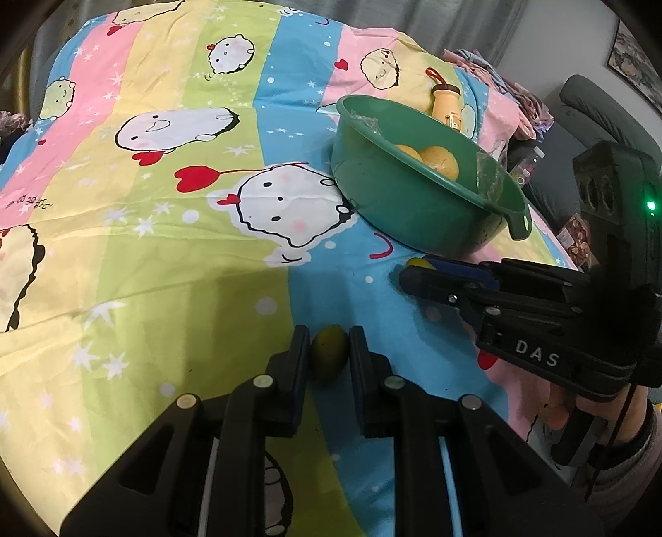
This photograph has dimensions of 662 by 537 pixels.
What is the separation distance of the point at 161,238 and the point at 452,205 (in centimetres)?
19.2

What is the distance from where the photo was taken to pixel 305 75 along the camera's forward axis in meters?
0.347

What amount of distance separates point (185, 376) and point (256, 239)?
0.097 metres

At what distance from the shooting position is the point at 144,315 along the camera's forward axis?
0.349 ft

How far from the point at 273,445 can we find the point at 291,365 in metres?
0.045

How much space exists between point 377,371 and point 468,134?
69.8cm

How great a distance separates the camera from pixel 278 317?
0.437ft

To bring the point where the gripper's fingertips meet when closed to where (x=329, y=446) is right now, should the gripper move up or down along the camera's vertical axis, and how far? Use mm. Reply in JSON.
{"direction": "down", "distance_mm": 48}

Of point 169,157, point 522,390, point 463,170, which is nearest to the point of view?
point 522,390

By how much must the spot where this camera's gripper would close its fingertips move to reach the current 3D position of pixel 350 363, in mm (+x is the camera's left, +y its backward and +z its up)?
(-8, 29, -4)

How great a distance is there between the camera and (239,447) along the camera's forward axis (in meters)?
0.049

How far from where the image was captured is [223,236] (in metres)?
0.155

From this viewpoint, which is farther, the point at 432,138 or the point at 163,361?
the point at 432,138

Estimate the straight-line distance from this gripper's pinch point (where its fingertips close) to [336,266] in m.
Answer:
0.052

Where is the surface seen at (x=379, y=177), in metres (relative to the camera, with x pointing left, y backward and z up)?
(-0.033, -0.166, 0.064)

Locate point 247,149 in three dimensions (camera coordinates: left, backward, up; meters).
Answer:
(0.088, -0.230, 0.124)

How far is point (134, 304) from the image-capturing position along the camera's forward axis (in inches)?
4.22

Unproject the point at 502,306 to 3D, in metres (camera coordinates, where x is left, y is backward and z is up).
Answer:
(-0.080, -0.099, -0.017)

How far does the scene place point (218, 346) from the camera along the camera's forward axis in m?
0.113

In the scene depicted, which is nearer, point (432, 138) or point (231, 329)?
point (231, 329)

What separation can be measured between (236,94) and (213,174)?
25.5cm

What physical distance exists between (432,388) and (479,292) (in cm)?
6.3

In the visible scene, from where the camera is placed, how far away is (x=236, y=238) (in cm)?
15.7

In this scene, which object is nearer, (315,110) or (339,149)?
(339,149)

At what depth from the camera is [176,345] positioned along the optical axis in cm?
10.6

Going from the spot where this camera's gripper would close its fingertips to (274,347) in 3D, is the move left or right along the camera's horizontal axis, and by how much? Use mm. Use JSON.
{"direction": "left", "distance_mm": 29}

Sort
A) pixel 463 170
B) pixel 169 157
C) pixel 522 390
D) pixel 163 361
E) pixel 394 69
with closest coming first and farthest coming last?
pixel 163 361, pixel 522 390, pixel 169 157, pixel 463 170, pixel 394 69
